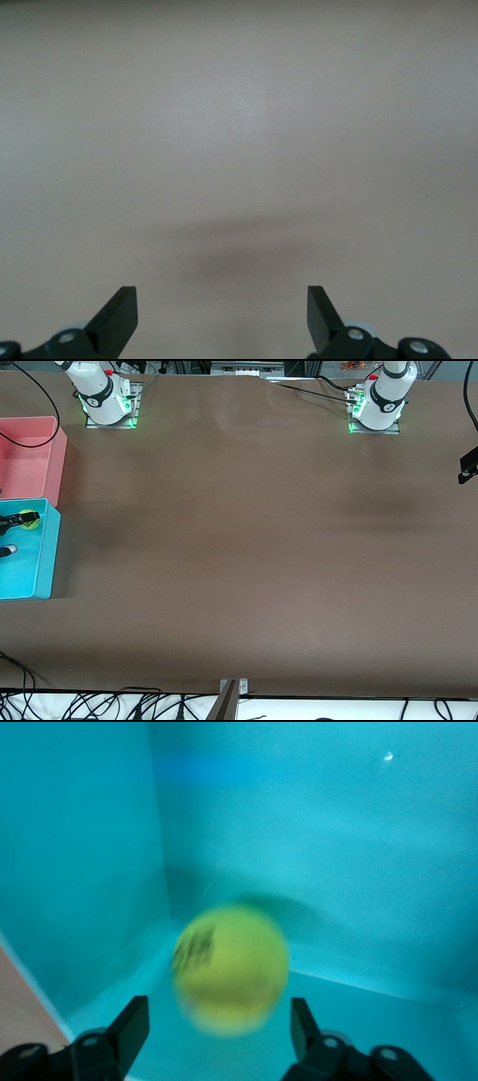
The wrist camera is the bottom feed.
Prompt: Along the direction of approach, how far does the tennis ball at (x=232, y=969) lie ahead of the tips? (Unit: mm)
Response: 5 millimetres.

